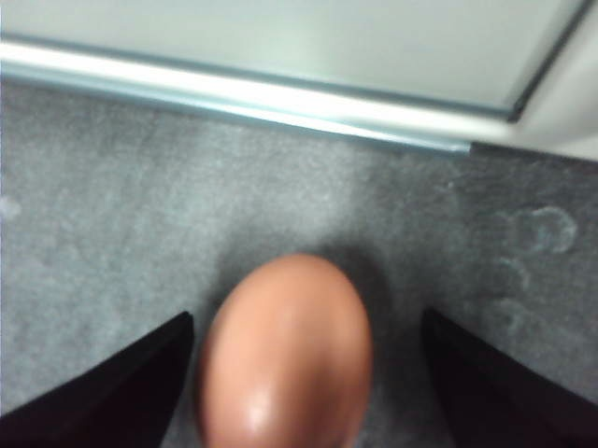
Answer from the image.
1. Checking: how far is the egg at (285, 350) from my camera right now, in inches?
It's about 3.7 inches away.
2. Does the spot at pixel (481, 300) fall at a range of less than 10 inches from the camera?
Yes.
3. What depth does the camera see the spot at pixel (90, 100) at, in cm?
It's about 16.4 centimetres away.
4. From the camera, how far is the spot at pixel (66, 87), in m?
Maybe 0.151 metres.
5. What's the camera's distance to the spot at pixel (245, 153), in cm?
The spot at pixel (245, 153) sits about 15.0 centimetres away.
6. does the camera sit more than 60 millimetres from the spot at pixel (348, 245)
Yes.
